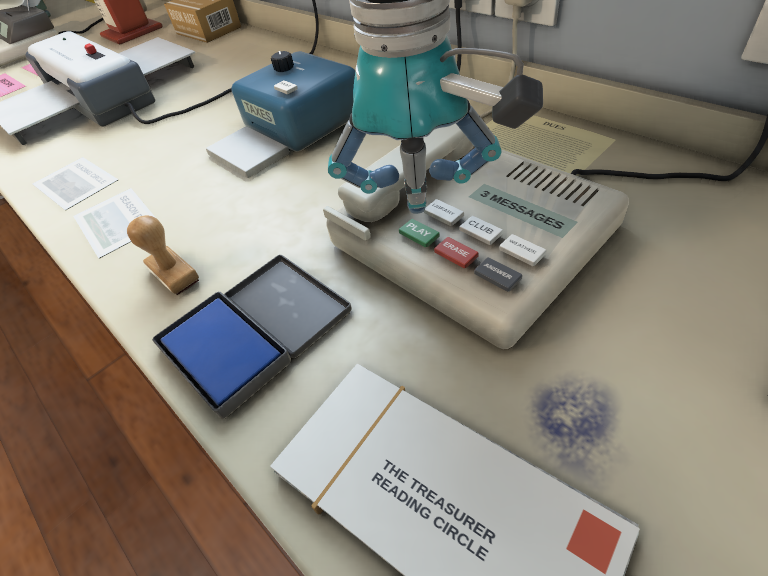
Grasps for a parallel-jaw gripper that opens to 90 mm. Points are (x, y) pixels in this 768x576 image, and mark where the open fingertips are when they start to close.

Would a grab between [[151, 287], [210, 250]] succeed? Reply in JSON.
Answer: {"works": false, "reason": "misses"}

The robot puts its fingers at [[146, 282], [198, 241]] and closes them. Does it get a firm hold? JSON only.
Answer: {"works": false, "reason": "misses"}

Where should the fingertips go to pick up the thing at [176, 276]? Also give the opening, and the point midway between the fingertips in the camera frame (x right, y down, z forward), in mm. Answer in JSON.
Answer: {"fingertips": [[129, 259], [177, 229]], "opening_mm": 52, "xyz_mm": [-224, -43, 453]}

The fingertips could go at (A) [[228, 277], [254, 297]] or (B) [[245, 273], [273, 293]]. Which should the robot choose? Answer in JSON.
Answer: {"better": "A", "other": "slips"}

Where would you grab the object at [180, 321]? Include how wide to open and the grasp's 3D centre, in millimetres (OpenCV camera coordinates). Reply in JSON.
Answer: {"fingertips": [[174, 381], [263, 323]], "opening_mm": 88, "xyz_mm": [-143, 56, 410]}

